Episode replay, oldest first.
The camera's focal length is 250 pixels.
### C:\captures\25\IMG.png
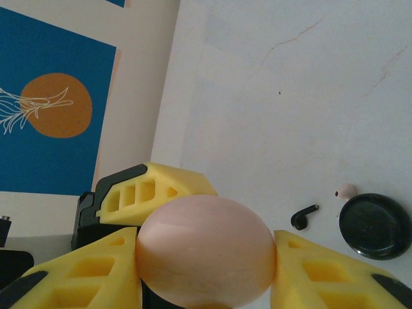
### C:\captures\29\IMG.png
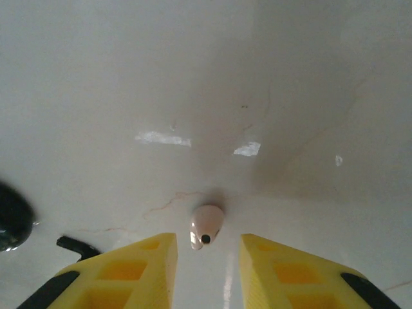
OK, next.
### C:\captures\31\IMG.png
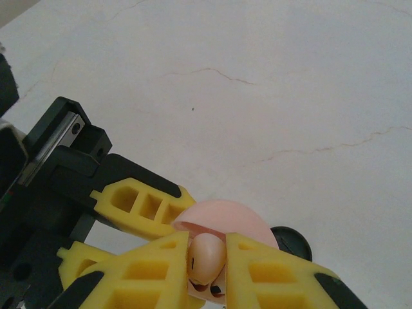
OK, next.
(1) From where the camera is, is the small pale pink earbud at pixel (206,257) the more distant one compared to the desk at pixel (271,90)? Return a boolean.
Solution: false
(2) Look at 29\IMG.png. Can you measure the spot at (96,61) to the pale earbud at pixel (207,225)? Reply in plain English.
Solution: That's roughly 0.075 meters.
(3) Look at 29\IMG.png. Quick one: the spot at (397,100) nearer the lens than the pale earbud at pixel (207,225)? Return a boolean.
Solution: true
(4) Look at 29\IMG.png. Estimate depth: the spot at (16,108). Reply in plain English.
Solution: 0.111 meters, roughly.
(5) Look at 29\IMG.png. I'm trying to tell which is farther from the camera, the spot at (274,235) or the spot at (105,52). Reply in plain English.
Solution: The spot at (274,235) is deeper.
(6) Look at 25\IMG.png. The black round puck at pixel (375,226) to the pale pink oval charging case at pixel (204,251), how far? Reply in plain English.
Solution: Estimated: 0.168 meters.
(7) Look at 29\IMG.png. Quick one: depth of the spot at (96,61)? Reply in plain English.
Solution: It's about 0.088 meters away.
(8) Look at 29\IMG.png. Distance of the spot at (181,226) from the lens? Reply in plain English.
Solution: Maybe 0.128 meters.
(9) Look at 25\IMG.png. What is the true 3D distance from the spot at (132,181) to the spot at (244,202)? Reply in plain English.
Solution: Best guess: 0.237 meters.
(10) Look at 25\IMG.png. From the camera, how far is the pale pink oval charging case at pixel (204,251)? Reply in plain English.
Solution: About 0.076 meters from the camera.
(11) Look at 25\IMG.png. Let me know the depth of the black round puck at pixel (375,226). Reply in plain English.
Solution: The camera is 0.184 meters from the black round puck at pixel (375,226).
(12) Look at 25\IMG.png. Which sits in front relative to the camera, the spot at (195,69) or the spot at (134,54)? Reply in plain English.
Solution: The spot at (195,69) is closest.
